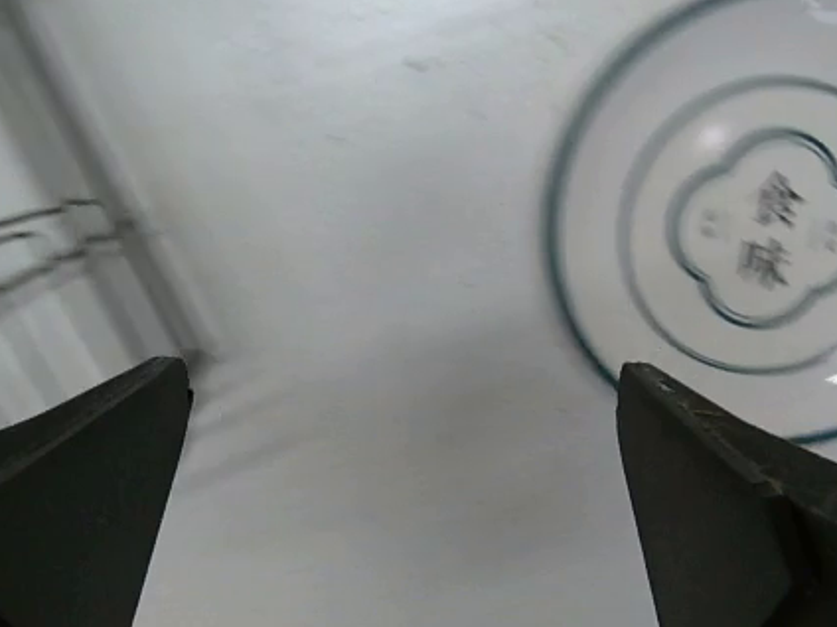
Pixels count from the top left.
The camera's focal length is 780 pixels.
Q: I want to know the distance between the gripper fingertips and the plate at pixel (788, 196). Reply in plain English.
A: Measured at the fingertips, my distance to the plate at pixel (788, 196) is 9 inches.
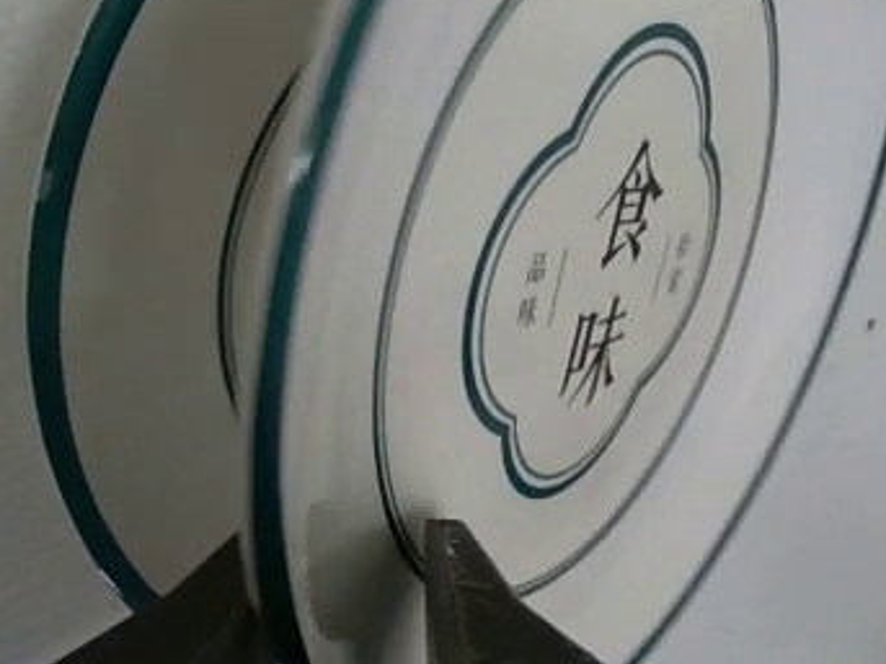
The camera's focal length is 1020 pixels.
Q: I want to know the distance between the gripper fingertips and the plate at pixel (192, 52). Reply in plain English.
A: Measured at the fingertips, my distance to the plate at pixel (192, 52) is 3 inches.
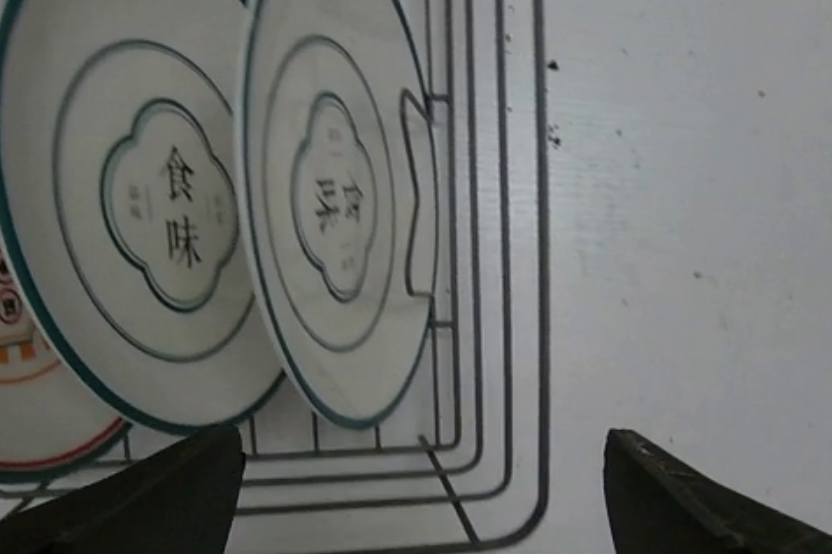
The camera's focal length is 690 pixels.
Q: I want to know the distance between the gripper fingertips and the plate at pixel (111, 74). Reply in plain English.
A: Measured at the fingertips, my distance to the plate at pixel (111, 74) is 7 inches.
